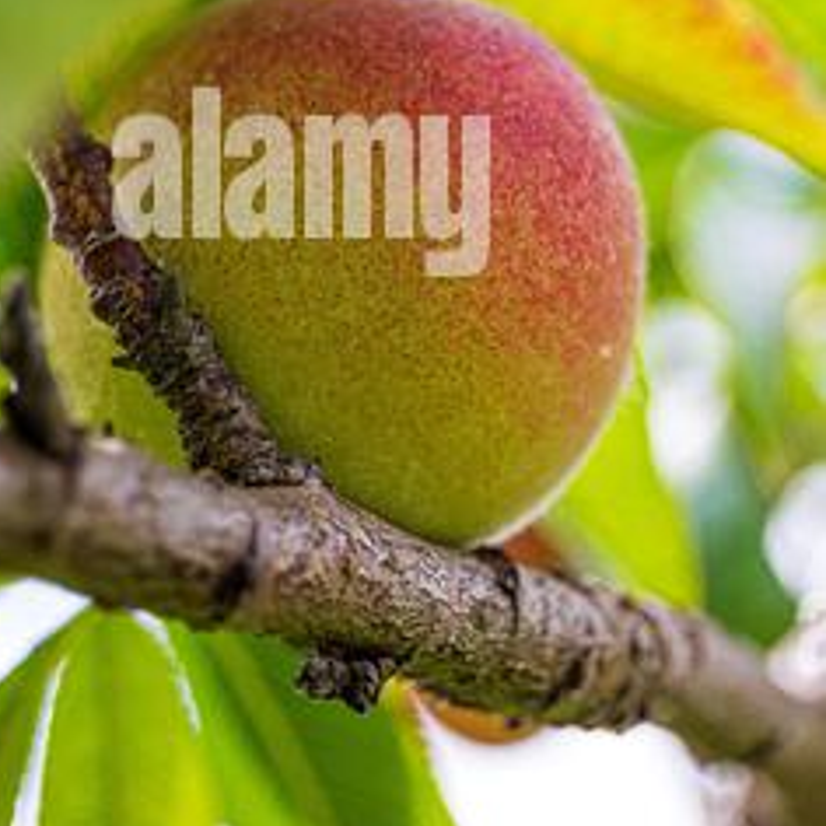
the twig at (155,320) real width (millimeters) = 8
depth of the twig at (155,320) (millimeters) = 370
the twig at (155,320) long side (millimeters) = 43
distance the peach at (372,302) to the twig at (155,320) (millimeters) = 24
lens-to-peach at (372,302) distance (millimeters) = 375
